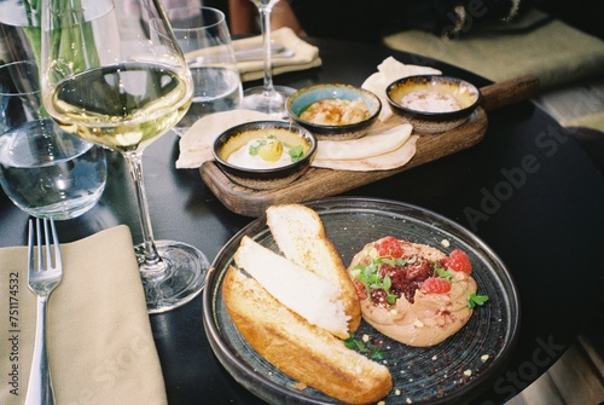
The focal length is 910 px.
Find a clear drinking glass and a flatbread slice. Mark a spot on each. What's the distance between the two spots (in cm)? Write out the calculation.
Clear drinking glass: pixel (207, 61), depth ~ 91.0 cm
Flatbread slice: pixel (375, 160), depth ~ 84.0 cm
Gap across the image ~ 19.2 cm
Depth gap = 91.0 - 84.0 = 7.0 cm
Straight-line distance = sqrt(gap across the image**2 + depth gap**2) = sqrt(19.2**2 + 7.0**2) = 20.4 cm
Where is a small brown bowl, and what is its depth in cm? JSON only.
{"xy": [253, 154], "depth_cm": 81.6}
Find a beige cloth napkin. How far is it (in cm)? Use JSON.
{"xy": [278, 63], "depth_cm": 101.9}
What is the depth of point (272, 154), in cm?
80.8
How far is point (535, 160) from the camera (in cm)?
86.1
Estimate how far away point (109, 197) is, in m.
0.817
